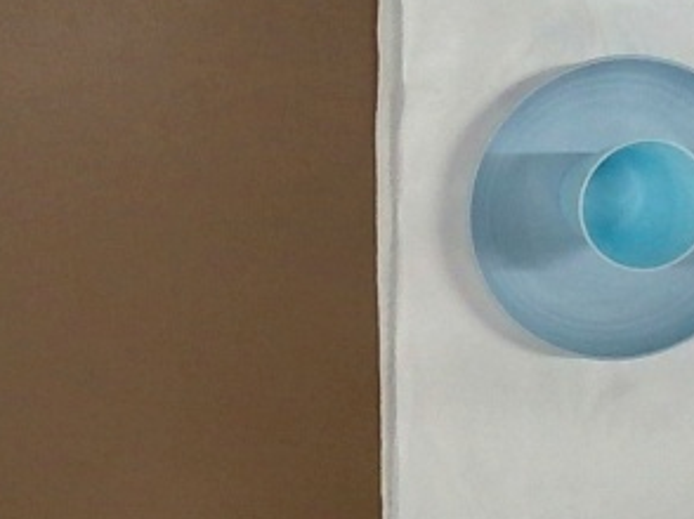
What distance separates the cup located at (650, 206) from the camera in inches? 24.4 inches
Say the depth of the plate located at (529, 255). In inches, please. 24.7 inches
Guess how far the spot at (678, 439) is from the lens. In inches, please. 26.0 inches
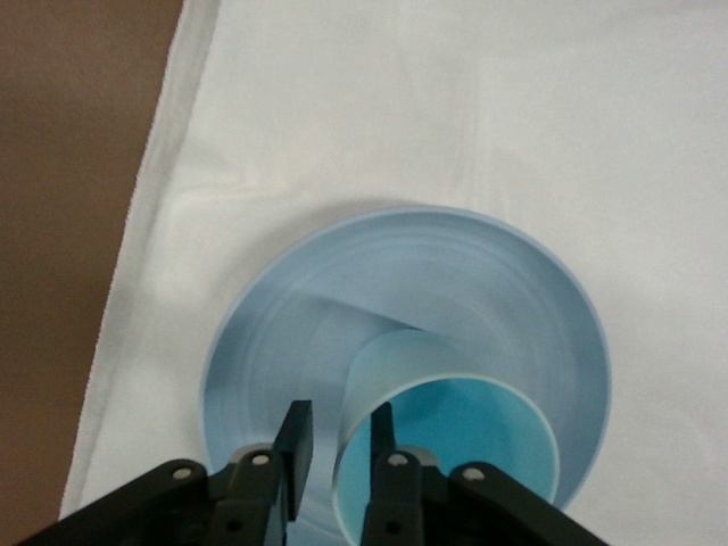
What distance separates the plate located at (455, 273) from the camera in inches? 8.6 inches
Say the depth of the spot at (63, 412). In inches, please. 8.4 inches
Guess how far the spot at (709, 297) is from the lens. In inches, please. 9.7 inches
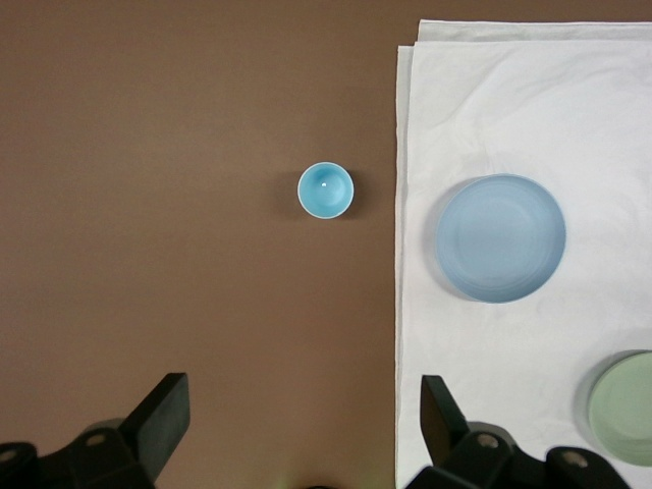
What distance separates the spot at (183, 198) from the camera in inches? 24.9 inches
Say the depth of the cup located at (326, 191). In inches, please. 24.1 inches
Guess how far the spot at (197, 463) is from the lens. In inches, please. 27.5 inches
